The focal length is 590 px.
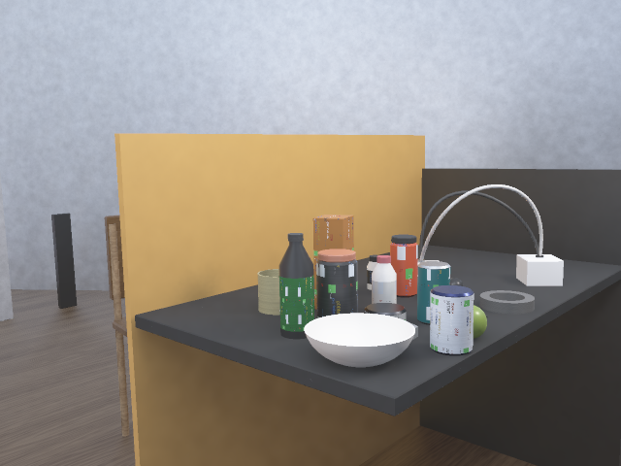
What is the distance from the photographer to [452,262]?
1.861m

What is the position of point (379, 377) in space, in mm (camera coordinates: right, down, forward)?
(110, 229, 940)

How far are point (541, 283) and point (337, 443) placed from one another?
33.42 inches

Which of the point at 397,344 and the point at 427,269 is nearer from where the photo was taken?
the point at 397,344

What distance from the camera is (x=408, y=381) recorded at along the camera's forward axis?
923mm

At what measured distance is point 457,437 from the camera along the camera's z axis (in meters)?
2.213

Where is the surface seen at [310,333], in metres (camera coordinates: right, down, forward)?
(0.001, 0.177, 1.040)

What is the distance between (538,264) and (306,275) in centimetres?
71.0

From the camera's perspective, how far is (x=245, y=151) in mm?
1527

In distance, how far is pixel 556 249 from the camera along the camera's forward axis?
74.51 inches

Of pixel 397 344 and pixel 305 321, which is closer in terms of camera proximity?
pixel 397 344

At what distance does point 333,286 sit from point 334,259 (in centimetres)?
5.4

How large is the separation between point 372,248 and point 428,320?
31.04 inches

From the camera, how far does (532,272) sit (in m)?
1.524

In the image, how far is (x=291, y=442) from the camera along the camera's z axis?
175.6cm

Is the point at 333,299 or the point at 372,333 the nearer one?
the point at 372,333

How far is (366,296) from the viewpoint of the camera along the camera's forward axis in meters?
1.452
